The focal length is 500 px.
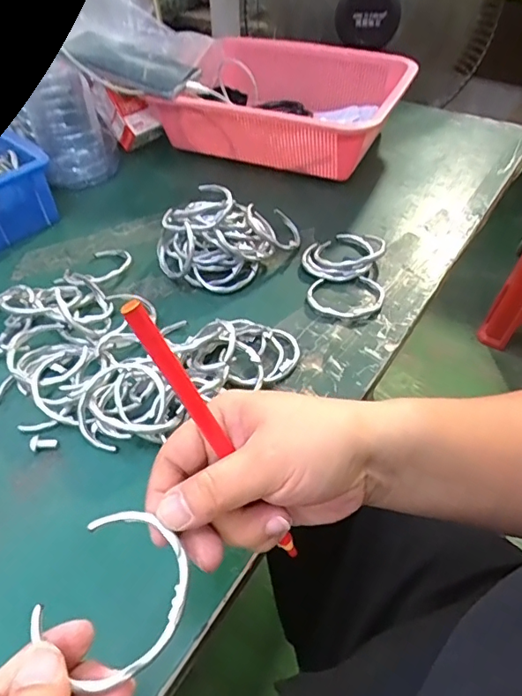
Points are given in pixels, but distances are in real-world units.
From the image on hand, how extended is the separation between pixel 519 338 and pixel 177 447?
1.396 m

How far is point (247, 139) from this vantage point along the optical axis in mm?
569

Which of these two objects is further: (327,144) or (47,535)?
(327,144)

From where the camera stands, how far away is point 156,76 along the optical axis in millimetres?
556

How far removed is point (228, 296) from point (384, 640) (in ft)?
0.967

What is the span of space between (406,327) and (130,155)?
41.5cm

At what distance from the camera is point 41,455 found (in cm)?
35.2

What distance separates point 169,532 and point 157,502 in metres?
0.015

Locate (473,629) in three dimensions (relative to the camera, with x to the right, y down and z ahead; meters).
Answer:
(0.086, 0.115, 0.205)

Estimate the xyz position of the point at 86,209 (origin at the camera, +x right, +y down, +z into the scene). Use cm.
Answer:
(-19.9, -15.9, 57.6)

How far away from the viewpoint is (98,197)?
0.586 metres

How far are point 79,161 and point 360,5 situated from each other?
1.532 ft

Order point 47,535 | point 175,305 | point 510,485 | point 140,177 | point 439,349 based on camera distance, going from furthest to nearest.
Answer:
point 439,349
point 140,177
point 175,305
point 47,535
point 510,485

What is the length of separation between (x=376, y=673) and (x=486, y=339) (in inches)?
48.57

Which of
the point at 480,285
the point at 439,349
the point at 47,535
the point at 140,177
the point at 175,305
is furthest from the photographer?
the point at 480,285

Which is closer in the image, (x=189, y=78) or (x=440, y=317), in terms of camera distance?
(x=189, y=78)

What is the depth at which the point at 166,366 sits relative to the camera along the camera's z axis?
21.1 cm

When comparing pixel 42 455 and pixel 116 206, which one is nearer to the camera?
pixel 42 455

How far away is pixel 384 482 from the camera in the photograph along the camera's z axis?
247 mm

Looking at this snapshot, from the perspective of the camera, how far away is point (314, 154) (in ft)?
1.808

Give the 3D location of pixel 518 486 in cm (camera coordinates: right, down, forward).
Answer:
(13.7, 7.4, 26.8)

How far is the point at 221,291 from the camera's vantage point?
460 millimetres

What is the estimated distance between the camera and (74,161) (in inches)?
23.95
